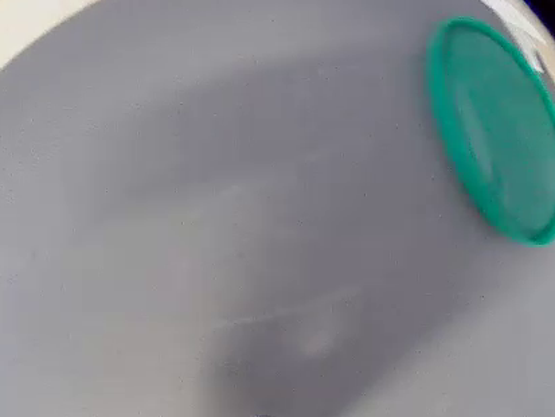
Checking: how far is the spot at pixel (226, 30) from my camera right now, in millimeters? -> 90 mm
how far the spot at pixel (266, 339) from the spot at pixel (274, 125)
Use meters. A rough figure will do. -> 0.05 m
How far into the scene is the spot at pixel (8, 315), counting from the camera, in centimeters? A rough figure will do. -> 8 cm
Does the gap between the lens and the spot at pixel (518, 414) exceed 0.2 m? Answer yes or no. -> no
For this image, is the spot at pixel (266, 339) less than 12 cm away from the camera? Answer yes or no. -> yes
